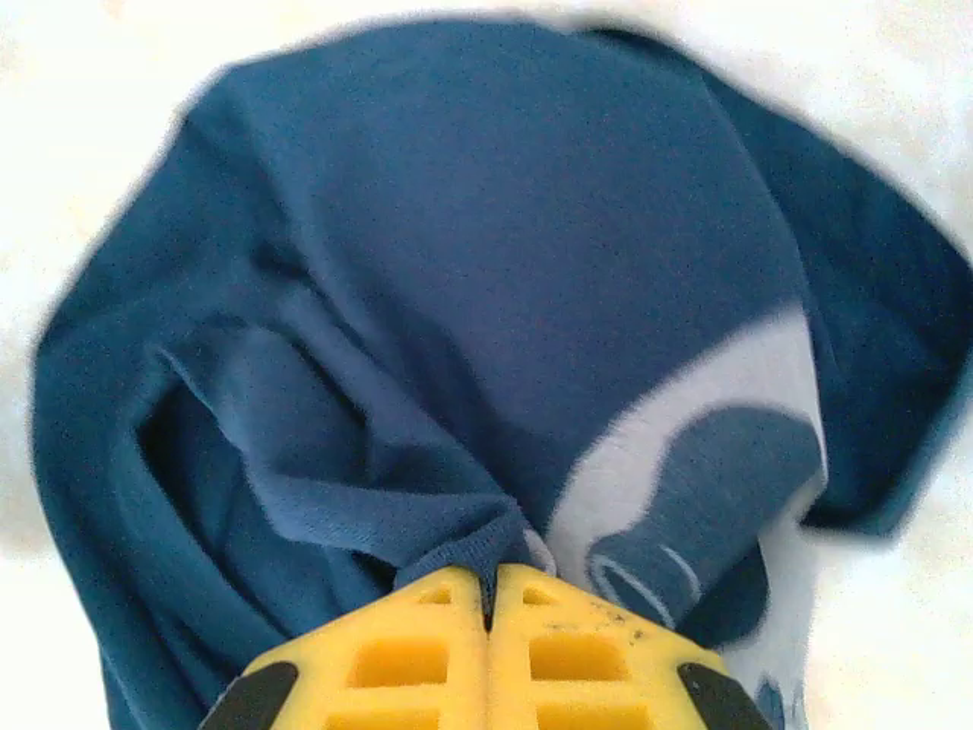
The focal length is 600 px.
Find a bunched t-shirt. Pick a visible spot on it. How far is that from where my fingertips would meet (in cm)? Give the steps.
Where the fingertips would meet: at (490, 597), depth ≈ 9.3 cm
Bunched t-shirt: at (500, 228), depth ≈ 20.0 cm
Forward = object depth - fingertip depth = 20.0 - 9.3 = 10.7 cm
Right of the fingertips ≈ 0.4 cm
Down from the fingertips ≈ -8.3 cm
Total distance = sqrt(forward^2 + right^2 + down^2) = sqrt(10.7^2 + 0.4^2 + (-8.3)^2) = 13.5 cm
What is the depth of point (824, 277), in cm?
19.4
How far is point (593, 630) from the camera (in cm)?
7.0
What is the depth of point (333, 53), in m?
0.235
